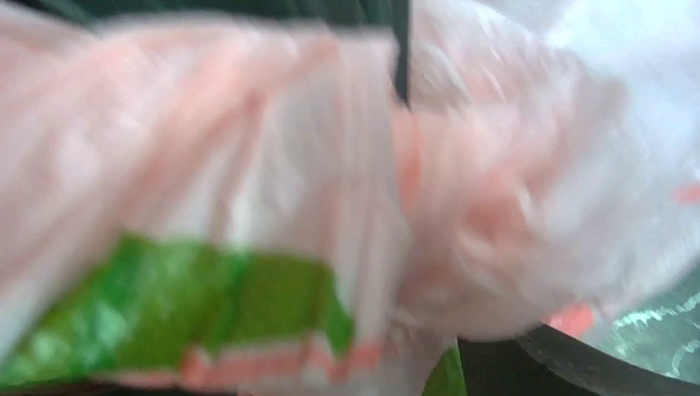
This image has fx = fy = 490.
Find the distance between point x=172, y=9 and the camera.
A) 12.0 cm
B) 8.2 cm
C) 17.5 cm
D) 25.6 cm
B) 8.2 cm
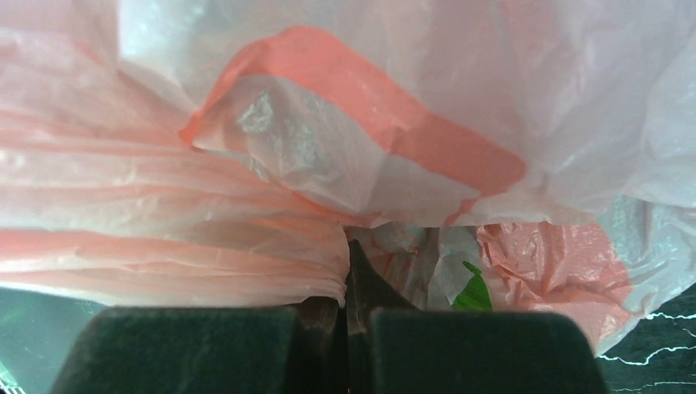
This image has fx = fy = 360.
Find the distance between point x=536, y=357 and the camera.
A) 1.0 cm
B) 3.2 cm
C) 1.8 cm
D) 5.6 cm
B) 3.2 cm
